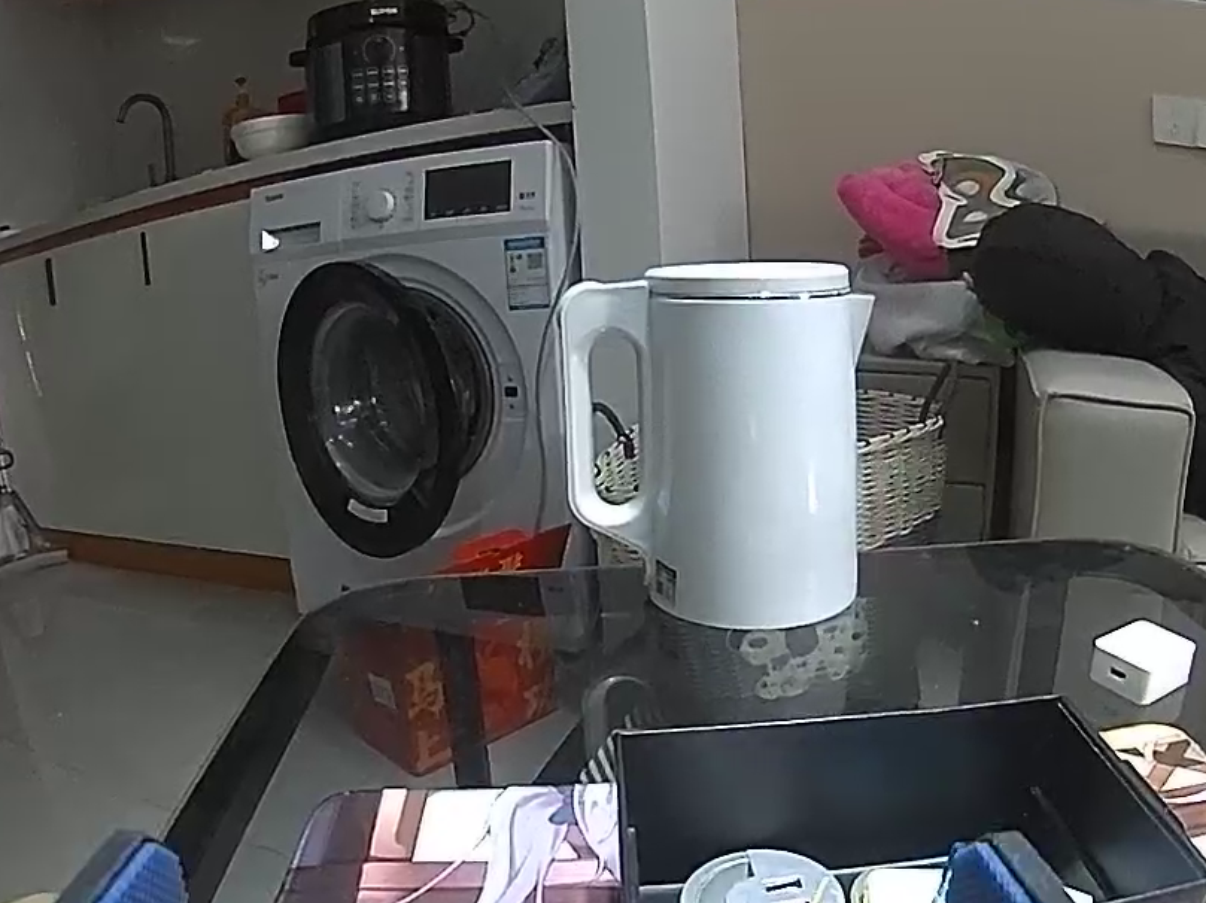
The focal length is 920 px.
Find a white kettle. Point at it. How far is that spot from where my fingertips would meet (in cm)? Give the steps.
Where the fingertips would meet: pixel (564, 811), depth ≈ 13.1 cm
White kettle: pixel (741, 519), depth ≈ 55.5 cm
Forward = object depth - fingertip depth = 55.5 - 13.1 = 42.4 cm
Right of the fingertips ≈ 10.8 cm
Down from the fingertips ≈ -6.7 cm
Distance = √(forward² + right² + down²) = √(42.4² + 10.8² + (-6.7)²) = 44.3 cm
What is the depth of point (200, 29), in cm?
204.2
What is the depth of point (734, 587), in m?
0.568
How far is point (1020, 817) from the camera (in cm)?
33.7
